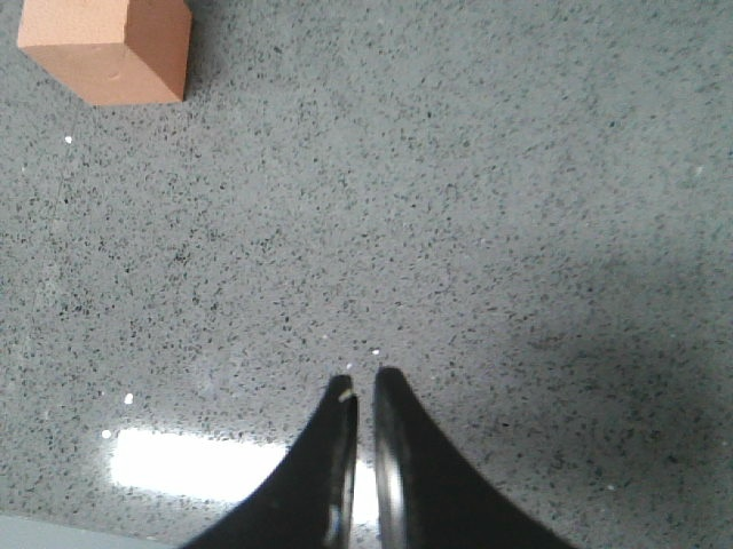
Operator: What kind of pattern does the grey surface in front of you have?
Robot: Dark and light speckles
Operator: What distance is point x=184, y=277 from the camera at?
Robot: The camera is 12.4in from point x=184, y=277.
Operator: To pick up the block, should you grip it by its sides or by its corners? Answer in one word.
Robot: Sides
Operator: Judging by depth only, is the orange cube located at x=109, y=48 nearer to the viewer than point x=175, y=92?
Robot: Yes.
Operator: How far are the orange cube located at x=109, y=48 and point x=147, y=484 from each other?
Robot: About 8.7in apart.
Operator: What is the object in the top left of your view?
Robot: An orange-pink block
